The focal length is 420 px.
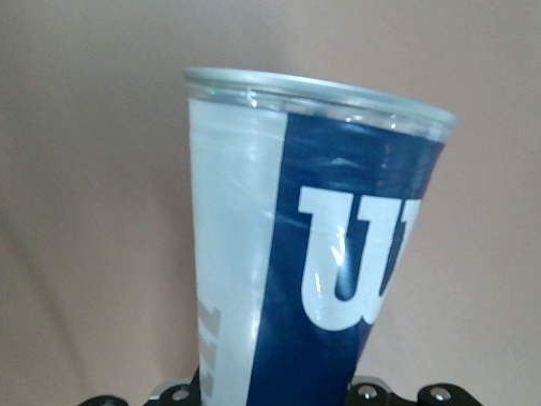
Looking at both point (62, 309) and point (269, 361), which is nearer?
point (269, 361)

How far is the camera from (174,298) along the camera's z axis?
26.3cm

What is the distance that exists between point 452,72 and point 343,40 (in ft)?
0.240

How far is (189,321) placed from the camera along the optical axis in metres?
0.263

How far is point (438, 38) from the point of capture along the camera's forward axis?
0.851ft

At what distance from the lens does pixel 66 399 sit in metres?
0.265

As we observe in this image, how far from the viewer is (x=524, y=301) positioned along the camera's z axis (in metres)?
0.259

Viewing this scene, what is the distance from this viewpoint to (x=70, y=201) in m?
0.265

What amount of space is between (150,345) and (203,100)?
8.48 inches

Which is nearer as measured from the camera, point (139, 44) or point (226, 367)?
point (226, 367)

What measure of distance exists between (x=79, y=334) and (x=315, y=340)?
225mm

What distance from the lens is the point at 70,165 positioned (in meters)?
0.264

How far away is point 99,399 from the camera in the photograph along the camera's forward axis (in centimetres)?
11.4

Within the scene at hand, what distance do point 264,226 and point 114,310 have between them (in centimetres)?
21.1

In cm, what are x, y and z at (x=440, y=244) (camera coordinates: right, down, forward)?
(11.0, 2.7, 26.0)

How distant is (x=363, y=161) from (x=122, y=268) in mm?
218

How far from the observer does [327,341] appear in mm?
88

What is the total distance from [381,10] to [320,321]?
0.235 metres

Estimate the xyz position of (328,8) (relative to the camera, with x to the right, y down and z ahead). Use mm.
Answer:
(37, -123, 261)

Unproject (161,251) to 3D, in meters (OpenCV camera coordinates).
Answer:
(-0.068, 0.030, 0.264)
